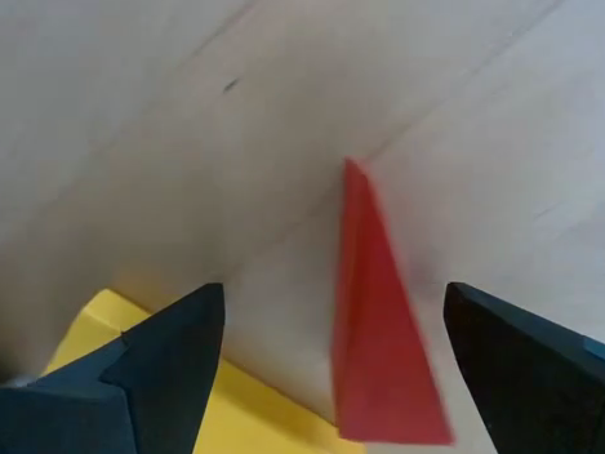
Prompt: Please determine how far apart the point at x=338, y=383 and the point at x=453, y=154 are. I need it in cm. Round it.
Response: 8 cm

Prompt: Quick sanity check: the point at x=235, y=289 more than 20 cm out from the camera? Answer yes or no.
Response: no

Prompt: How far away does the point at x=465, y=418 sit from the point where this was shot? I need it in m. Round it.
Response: 0.15 m

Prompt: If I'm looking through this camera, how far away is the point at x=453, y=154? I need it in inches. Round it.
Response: 5 in

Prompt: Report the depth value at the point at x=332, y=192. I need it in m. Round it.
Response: 0.12 m

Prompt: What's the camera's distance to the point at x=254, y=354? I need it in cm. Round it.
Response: 13 cm

